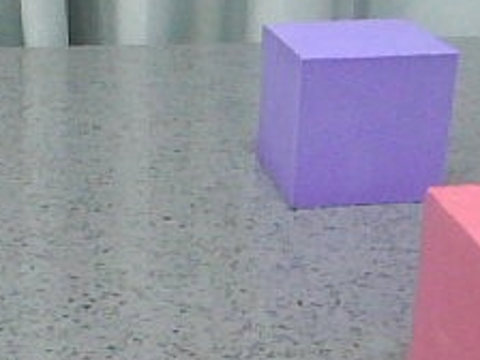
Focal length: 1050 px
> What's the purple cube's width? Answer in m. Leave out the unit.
0.079
